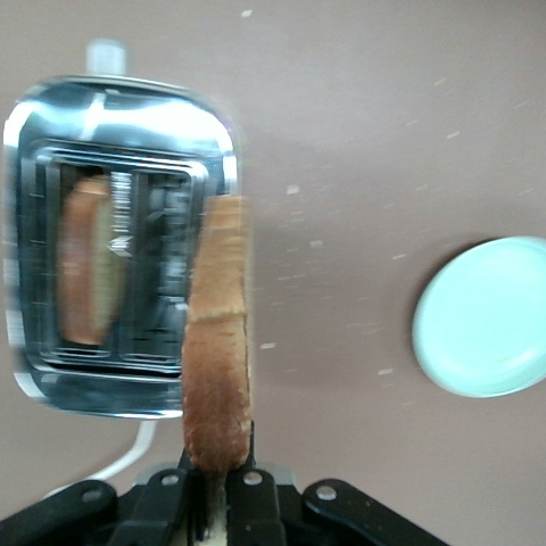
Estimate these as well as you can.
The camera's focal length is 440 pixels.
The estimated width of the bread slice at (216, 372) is seventeen millimetres.
